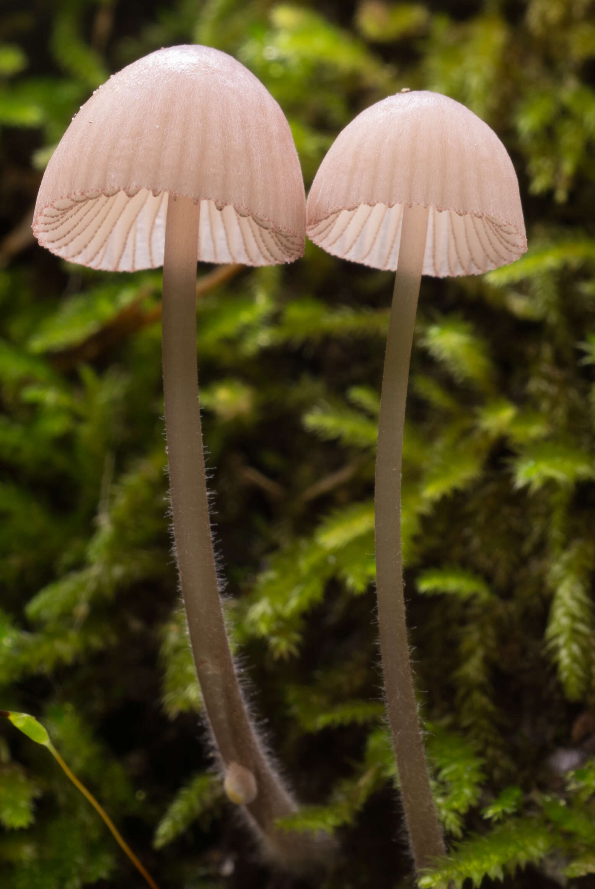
- What is the depth value of the surface at <95, 436>?
- 8.7cm
- Distance of the mushroom at pixel <176, 213> from the lens?
- 5.7cm
- Depth of the second mushroom at pixel <413, 228> from the viewer?
- 5.7cm
- Depth of the surface at <471, 190> from the viewer?
- 5.2cm
- Depth estimate for the mushroom stem at pixel <200, 542>, please.
- 5.9cm
